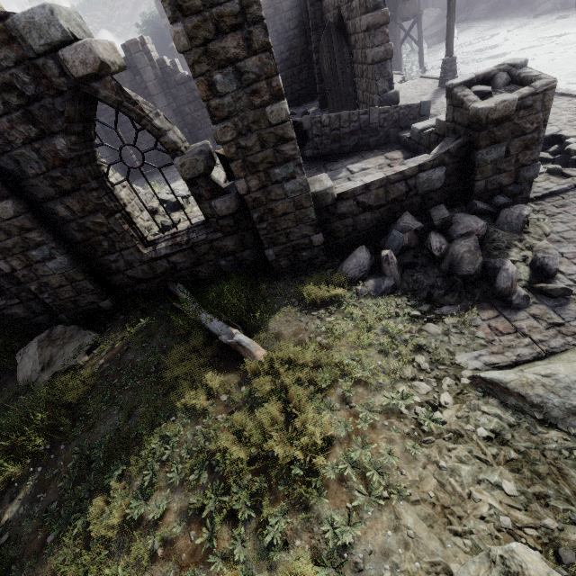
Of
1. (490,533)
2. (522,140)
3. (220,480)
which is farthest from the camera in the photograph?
(522,140)

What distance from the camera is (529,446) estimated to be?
3.30 m

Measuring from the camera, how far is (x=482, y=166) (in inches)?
233

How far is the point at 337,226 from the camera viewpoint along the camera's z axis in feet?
22.2

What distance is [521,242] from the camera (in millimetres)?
5480

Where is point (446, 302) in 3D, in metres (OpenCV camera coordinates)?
(2.90, 0.27, 5.26)

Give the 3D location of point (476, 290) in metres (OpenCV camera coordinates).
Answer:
(3.37, 0.04, 5.14)

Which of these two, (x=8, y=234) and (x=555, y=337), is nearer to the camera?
(x=555, y=337)

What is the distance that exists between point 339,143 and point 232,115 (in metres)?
6.71

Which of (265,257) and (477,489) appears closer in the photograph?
(477,489)

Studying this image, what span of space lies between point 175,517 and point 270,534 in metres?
1.28

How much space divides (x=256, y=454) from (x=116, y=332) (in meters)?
4.72

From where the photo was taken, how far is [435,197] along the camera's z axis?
6.54m

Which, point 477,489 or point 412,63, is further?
point 412,63

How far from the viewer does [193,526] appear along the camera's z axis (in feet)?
11.0

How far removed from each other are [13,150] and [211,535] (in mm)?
6857

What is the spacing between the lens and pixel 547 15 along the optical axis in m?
29.4

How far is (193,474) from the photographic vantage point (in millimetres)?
3719

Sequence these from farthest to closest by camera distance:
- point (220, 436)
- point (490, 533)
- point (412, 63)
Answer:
point (412, 63)
point (220, 436)
point (490, 533)

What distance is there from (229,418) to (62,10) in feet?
21.3

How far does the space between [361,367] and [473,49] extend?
138 feet

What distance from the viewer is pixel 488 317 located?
15.8 feet

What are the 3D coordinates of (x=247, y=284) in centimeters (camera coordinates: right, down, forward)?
(-91, -7, 642)
